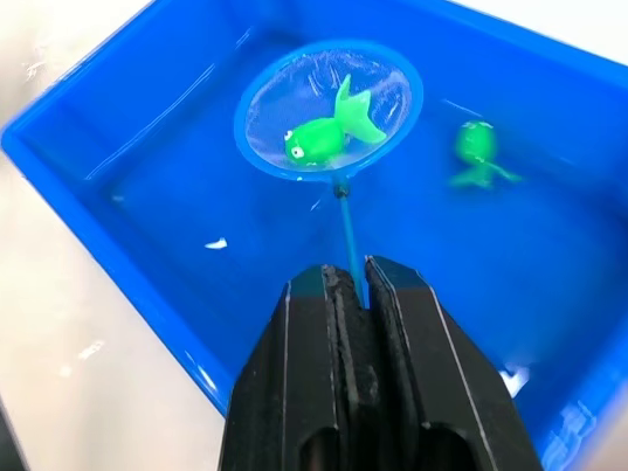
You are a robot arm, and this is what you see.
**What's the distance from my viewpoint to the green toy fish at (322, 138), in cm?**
18.4cm.

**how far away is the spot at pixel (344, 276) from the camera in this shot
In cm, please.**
8.4cm.

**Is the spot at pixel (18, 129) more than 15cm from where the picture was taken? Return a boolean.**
True

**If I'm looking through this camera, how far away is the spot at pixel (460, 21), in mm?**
200mm.

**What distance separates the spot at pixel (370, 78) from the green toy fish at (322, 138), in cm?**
3.2cm.

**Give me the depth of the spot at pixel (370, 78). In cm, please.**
18.6cm.

